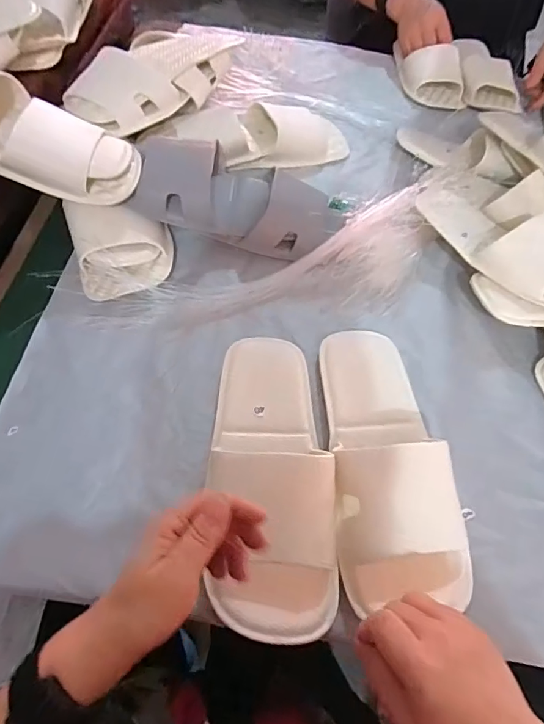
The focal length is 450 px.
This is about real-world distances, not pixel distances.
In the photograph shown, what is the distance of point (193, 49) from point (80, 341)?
0.439 meters

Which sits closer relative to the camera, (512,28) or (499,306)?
(499,306)

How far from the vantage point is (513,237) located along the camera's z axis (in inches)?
20.41

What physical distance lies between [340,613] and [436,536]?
102 mm

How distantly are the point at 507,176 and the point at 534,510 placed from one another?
1.543ft

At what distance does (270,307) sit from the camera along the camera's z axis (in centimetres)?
52.7

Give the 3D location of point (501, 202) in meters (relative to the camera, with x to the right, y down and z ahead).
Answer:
(0.297, -0.206, 0.586)

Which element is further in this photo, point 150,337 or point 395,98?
point 395,98

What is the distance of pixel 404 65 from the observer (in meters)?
0.822

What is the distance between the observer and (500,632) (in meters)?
0.375

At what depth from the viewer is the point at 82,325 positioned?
48.9 centimetres

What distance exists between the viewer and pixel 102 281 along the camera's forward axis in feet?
1.692

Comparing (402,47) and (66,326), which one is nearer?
(66,326)

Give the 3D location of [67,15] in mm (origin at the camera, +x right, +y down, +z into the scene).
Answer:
(-254, -431, 563)

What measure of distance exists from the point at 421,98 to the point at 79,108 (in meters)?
0.566

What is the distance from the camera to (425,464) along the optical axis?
37.4cm

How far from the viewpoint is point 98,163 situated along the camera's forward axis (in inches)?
18.92

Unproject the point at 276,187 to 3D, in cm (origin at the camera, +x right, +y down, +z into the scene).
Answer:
(0.6, -21.1, 54.6)

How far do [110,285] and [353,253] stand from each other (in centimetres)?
28.5

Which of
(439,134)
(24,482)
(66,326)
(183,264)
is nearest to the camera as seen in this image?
(24,482)

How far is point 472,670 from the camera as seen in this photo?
0.266 metres

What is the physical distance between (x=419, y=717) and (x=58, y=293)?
0.497 meters

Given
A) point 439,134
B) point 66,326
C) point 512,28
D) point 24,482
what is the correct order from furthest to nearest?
point 512,28, point 439,134, point 66,326, point 24,482
